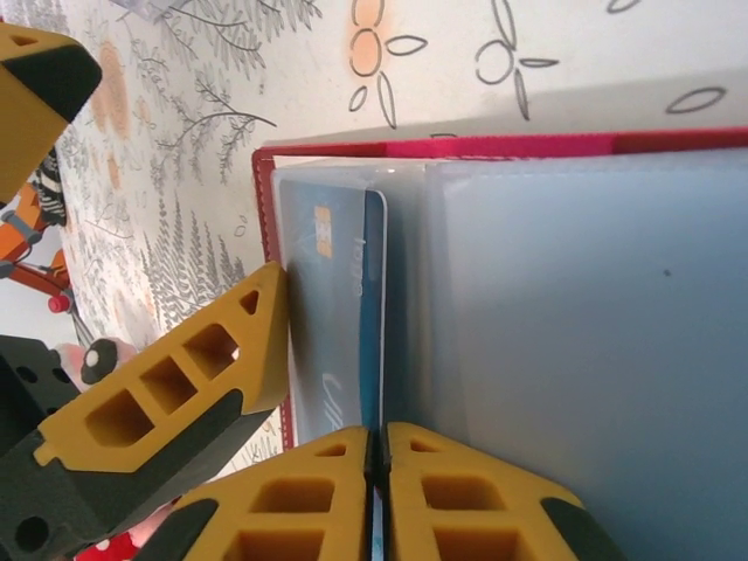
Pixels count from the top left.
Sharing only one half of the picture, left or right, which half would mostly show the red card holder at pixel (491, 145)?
right

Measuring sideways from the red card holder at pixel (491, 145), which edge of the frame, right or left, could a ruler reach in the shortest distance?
right

